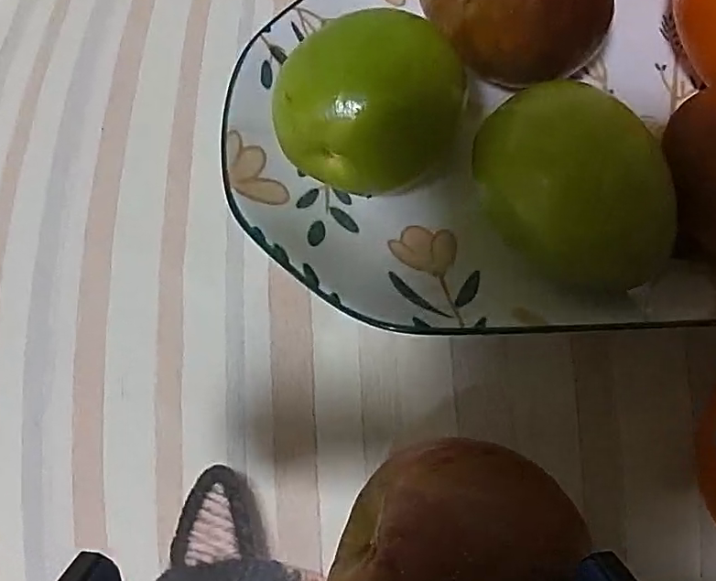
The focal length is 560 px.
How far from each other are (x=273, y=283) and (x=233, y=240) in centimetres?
2.4

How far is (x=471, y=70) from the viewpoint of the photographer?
0.175 m

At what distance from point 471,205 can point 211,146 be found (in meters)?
0.105

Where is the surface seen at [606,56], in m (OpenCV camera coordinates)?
(0.094, -0.094, 0.190)

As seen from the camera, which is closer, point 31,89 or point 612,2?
point 612,2

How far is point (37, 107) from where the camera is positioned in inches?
9.80

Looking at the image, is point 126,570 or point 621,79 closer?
point 126,570

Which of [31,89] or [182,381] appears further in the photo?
[31,89]

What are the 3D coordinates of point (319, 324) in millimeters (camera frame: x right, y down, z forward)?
(-13, 11, 182)

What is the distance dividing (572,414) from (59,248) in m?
0.207

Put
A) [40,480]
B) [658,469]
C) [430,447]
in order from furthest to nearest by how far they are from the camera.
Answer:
1. [40,480]
2. [658,469]
3. [430,447]

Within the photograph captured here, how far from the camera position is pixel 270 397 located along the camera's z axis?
6.96 inches

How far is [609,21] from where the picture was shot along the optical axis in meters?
0.157

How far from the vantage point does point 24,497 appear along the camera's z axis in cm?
18.2

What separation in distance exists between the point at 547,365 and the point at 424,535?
0.081 metres

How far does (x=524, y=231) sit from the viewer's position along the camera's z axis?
13.6 centimetres

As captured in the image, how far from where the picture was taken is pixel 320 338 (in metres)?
0.180

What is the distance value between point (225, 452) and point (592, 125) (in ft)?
0.476

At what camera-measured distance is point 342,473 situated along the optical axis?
16.5cm

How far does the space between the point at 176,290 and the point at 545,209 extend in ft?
0.426

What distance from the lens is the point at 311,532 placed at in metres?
0.161

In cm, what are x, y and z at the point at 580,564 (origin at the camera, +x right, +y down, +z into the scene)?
(4.8, 5.6, 10.3)

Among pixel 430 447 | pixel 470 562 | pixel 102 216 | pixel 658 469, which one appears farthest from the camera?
pixel 102 216
